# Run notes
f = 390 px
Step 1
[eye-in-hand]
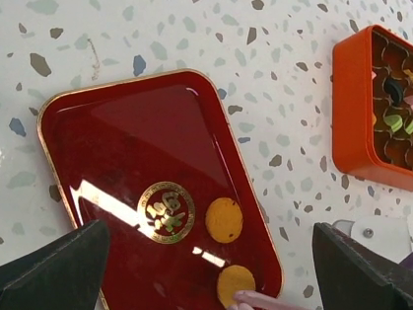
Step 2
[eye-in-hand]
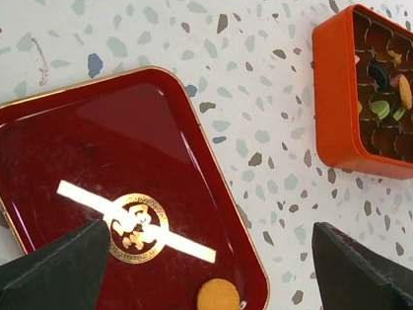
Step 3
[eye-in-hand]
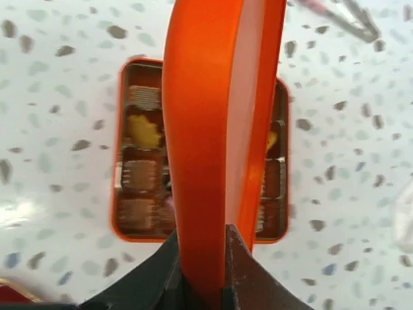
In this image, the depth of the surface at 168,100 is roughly 6.4 cm.
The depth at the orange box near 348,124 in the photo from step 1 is 45.4 cm.
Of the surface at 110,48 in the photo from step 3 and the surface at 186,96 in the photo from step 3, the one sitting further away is the surface at 110,48 in the photo from step 3.
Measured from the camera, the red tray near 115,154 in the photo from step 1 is 33.7 cm away.
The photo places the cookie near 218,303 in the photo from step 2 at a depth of 32.6 cm.
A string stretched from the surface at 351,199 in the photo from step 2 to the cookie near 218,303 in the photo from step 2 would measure 22.0 cm.
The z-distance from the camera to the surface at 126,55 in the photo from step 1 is 36.1 cm.
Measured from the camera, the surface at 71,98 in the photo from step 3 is 43.1 cm away.
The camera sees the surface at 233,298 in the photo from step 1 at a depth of 34.2 cm.
